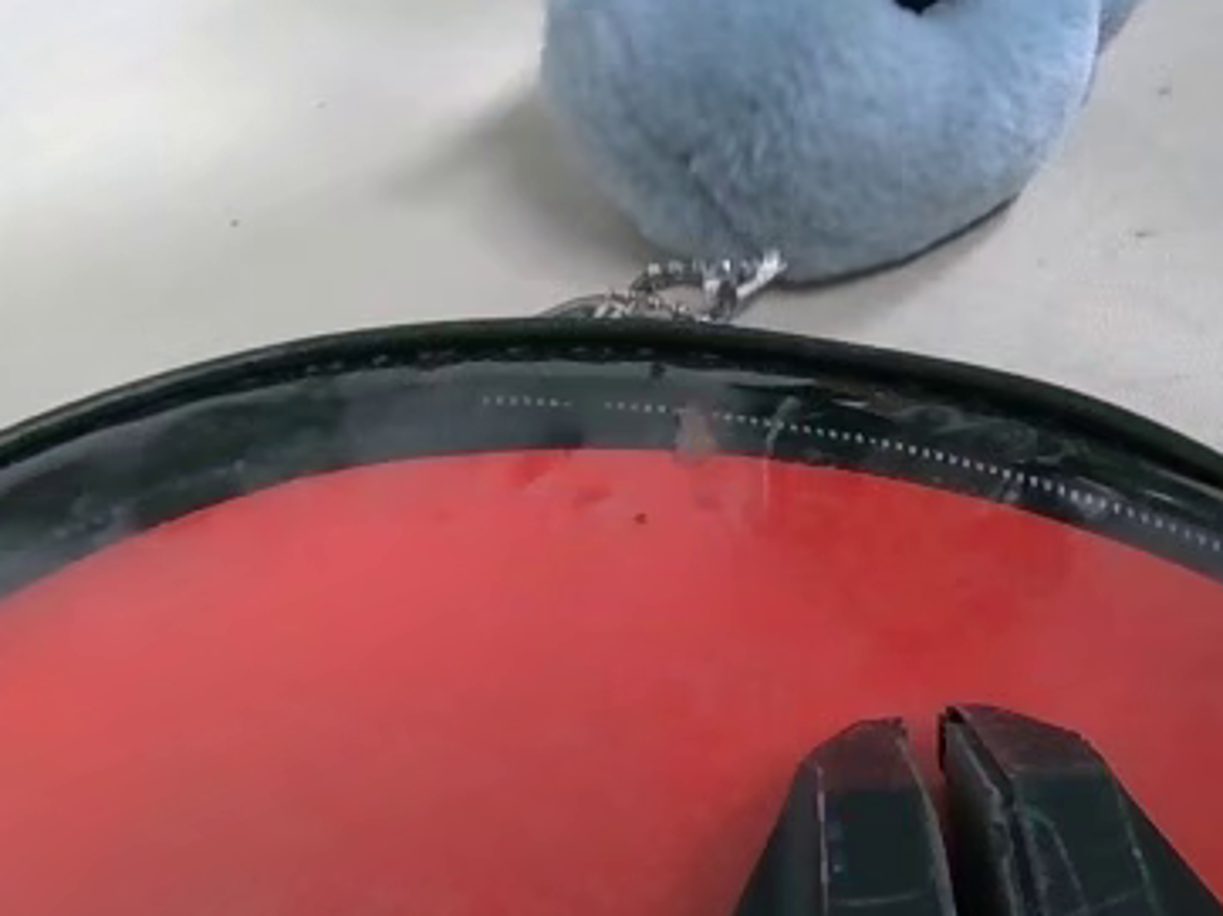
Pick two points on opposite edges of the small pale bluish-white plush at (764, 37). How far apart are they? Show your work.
Real size ≈ 8.0 cm
Edge pixels: (545, 37), (1109, 37)
Size in the image = 1109 - 545 = 564 px
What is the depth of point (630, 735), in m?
0.110
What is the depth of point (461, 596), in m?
0.120
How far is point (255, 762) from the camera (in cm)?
10.9
